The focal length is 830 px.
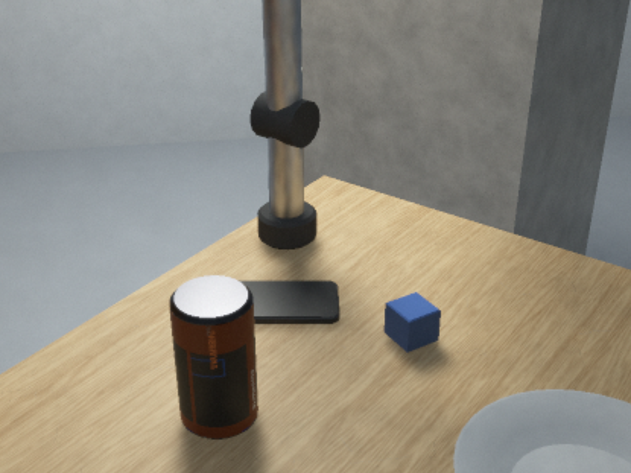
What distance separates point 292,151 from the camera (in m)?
0.90

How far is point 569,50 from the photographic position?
1.56m

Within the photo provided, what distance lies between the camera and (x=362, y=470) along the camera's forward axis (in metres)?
0.66

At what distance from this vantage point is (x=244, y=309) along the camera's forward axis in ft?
2.08

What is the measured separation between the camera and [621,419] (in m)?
0.69

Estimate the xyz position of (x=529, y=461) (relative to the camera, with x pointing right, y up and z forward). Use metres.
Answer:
(0.163, -0.173, 0.664)

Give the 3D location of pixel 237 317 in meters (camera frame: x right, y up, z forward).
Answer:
(-0.059, -0.061, 0.629)

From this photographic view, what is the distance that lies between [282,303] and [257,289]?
0.04 m

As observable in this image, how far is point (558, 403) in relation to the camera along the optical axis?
700 mm

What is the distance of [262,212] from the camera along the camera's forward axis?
0.95 metres

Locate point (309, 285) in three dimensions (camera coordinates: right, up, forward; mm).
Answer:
(-7, -50, 867)

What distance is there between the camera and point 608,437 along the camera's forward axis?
26.84 inches

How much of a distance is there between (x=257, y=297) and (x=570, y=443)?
323mm

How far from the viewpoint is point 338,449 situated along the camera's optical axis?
0.68m
